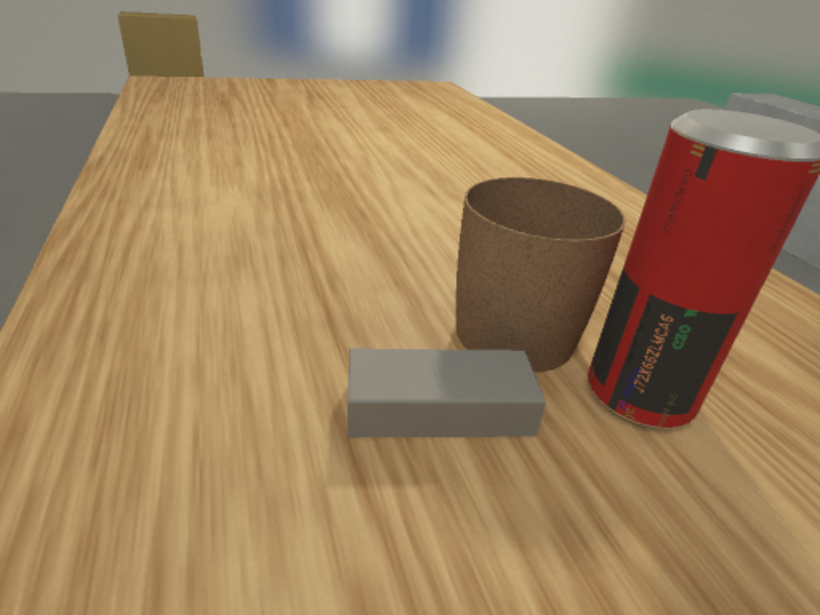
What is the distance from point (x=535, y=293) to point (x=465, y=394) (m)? 0.06
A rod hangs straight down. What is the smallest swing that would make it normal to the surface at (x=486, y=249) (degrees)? 89
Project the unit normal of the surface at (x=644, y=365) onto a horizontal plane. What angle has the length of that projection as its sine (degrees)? 90
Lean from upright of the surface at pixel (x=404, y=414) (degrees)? 0
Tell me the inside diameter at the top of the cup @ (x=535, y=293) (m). 0.08
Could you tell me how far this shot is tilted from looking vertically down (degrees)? 57
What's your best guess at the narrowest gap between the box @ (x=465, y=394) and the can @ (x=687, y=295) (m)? 0.03
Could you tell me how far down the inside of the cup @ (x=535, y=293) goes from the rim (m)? 0.07
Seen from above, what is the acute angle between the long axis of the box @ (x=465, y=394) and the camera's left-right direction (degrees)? 5
